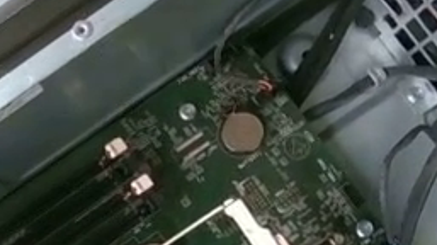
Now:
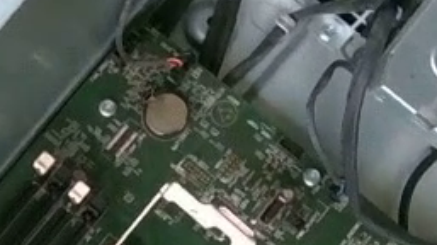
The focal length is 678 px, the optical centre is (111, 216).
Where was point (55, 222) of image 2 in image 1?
[110, 206]
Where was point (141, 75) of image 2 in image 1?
[228, 89]
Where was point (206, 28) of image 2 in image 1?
[300, 60]
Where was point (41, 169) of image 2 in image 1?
[111, 153]
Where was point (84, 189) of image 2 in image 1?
[147, 183]
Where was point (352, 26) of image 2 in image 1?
out of view
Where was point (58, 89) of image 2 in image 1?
[147, 81]
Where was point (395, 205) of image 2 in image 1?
out of view
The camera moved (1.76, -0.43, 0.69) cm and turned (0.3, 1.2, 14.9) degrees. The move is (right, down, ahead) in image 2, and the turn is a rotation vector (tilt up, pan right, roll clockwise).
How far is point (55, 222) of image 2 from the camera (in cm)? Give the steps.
Match in image 1: (110, 206)
Lens distortion: small
Without the rotation = (110, 206) rotated by (-0.3, -1.2, -14.9) degrees = (94, 212)
Parallax in x = 94 - 55 = 39 px
Pixels from centre = 94 - 111 = -17 px
Depth = (focal length × move right - pixels from centre × move ahead) / parallax = (678 × 1.76 - (-17) × 0.69) / 39 = (1193.28 - (-11.73)) / 39 = 1205.01 / 39 = 30.9 cm
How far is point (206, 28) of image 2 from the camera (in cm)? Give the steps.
Match in image 1: (300, 60)
Lens distortion: small
Without the rotation = (300, 60) rotated by (-0.3, -1.2, -14.9) degrees = (239, 23)
Parallax in x = 239 - 206 = 33 px
Pixels from centre = 239 - 111 = 128 px
Depth = (focal length × move right - pixels from centre × move ahead) / parallax = (678 × 1.76 - 128 × 0.69) / 33 = (1193.28 - 88.32) / 33 = 1104.96 / 33 = 33.5 cm
